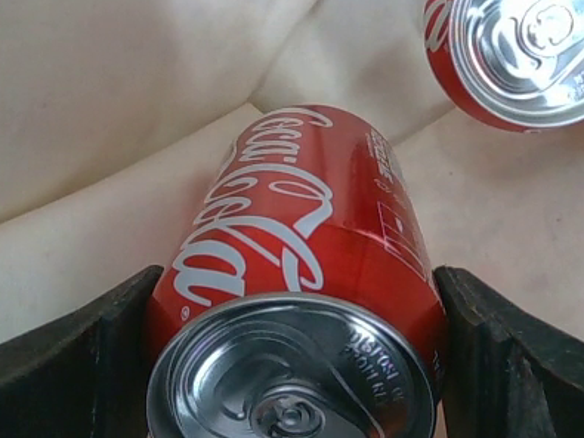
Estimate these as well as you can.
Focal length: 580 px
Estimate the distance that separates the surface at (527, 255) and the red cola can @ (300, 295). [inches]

About 5 inches, straight-line.

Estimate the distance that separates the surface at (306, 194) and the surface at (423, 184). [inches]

About 6 inches, straight-line.

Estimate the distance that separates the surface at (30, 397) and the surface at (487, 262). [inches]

About 7 inches, straight-line.

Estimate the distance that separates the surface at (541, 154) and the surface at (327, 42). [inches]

About 4 inches, straight-line.

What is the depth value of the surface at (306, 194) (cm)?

The surface at (306, 194) sits about 12 centimeters away.

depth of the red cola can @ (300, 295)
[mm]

It's 100 millimeters away.

